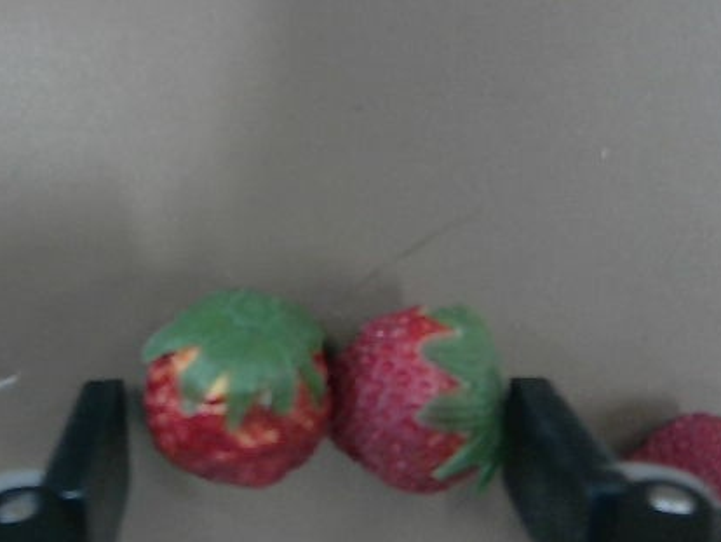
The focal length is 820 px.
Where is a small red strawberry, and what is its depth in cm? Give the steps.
Position in the image: (237, 394)
Edge pixels: (233, 292), (240, 485)
Size in the image = sqrt((240 - 233)^2 + (485 - 292)^2) = 193 px
Physical size ≈ 3.1 cm
Distance from the camera = focal length * physical size / size in the image = 820 * 3.1 / 193 = 13.2 cm
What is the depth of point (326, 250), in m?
0.147
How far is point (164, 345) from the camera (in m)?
0.129
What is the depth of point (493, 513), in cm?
17.3
